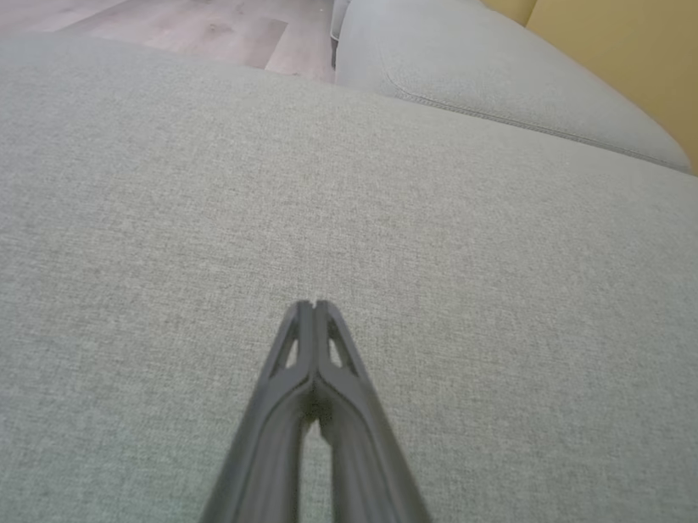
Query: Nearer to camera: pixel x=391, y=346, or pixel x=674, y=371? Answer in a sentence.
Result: Pixel x=391, y=346 is closer to the camera.
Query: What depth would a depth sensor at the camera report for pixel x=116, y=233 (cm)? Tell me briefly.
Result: 18.4 cm.
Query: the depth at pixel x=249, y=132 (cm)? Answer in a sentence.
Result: Its depth is about 27.7 cm.
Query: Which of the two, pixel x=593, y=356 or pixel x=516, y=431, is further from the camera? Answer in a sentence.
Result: My answer is pixel x=593, y=356.
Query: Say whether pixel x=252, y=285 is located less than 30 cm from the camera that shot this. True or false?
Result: true
